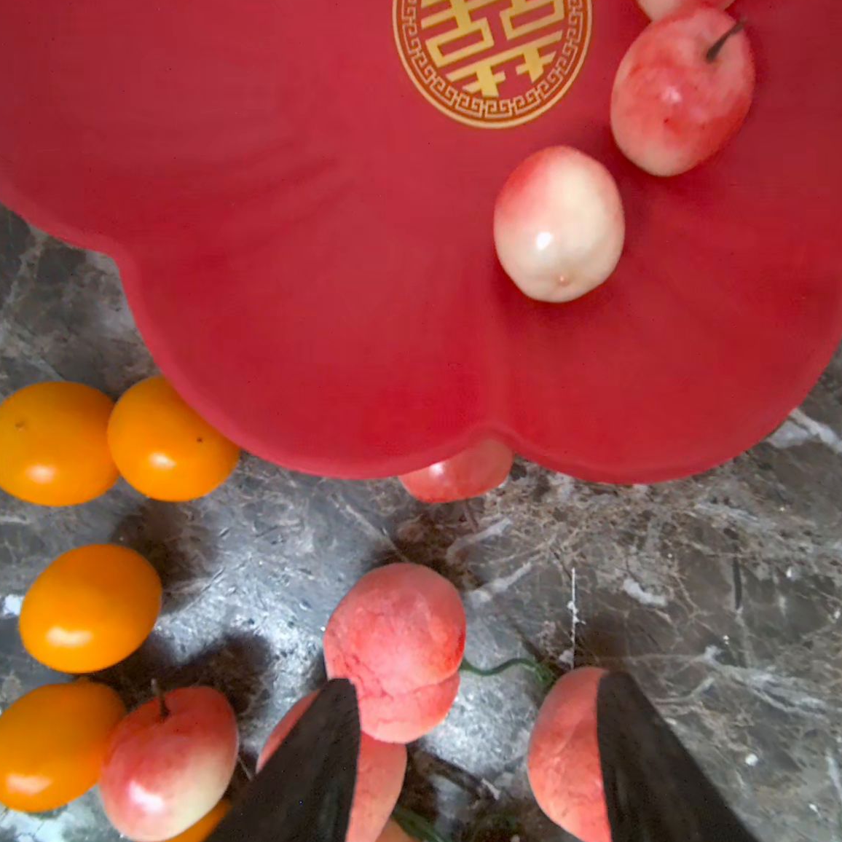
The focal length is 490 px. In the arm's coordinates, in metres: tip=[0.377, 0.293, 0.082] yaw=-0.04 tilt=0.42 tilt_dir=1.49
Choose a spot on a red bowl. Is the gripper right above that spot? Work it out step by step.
Red bowl: pixel (220, 133)
Going straight down, the gripper lands at: (477, 578)
Offset right in the image ≈ -0.070 m
Offset up in the image ≈ 0.121 m
Image right, in the arm's axes = (cos(yaw), sin(yaw)) = (cos(-0.04), sin(-0.04)) = (0.999, -0.040)
Image up, in the arm's axes = (-sin(yaw), cos(yaw)) = (0.040, 0.999)
Move = offset right * image right + offset up * image up = -0.070 * (0.999, -0.040) + 0.121 * (0.040, 0.999) = (-0.065, 0.124) m
New position = tip + move = (0.377, 0.293) + (-0.065, 0.124) = (0.312, 0.417) m
Distance to move = sqrt((-0.065)^2 + 0.124^2) = 0.140 m
Lined up (within 0.02 m)? 0.140 >= 0.02, so no
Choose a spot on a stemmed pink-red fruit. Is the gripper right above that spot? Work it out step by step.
Stemmed pink-red fruit: pixel (681, 91)
Going straight down, the gripper lands at: (477, 578)
Offset right in the image ≈ 0.050 m
Offset up in the image ≈ 0.127 m
Image right, in the arm's axes = (cos(yaw), sin(yaw)) = (cos(-0.04), sin(-0.04)) = (0.999, -0.040)
Image up, in the arm's axes = (-sin(yaw), cos(yaw)) = (0.040, 0.999)
Move = offset right * image right + offset up * image up = 0.050 * (0.999, -0.040) + 0.127 * (0.040, 0.999) = (0.055, 0.125) m
New position = tip + move = (0.377, 0.293) + (0.055, 0.125) = (0.432, 0.418) m
Distance to move = sqrt(0.055^2 + 0.125^2) = 0.137 m
Lined up (within 0.02 m)? 0.137 >= 0.02, so no
